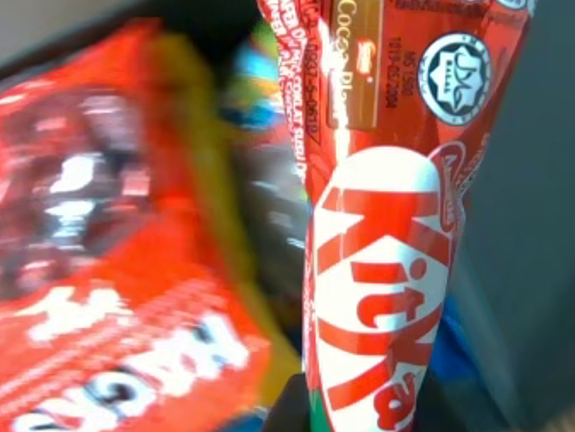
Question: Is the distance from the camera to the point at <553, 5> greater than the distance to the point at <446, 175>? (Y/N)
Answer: Y

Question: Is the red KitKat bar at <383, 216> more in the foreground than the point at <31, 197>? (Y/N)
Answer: Y

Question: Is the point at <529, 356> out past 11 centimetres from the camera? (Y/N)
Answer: Y

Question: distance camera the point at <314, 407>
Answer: around 6.8 centimetres

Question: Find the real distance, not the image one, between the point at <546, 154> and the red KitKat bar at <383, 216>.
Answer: around 22.2 centimetres

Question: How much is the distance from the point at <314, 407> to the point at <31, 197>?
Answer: around 16.4 centimetres

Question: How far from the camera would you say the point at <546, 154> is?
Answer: around 24.8 centimetres

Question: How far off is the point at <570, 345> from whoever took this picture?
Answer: around 24.1 centimetres

